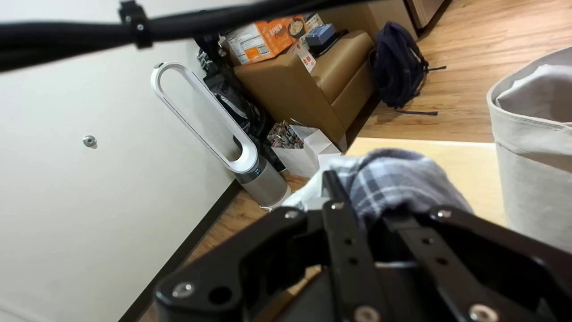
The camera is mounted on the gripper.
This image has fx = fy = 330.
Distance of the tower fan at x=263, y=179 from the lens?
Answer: 2.2 meters
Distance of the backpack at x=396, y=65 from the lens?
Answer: 2.0 meters
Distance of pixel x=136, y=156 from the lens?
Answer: 2.1 meters
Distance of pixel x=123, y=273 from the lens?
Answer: 2.2 meters
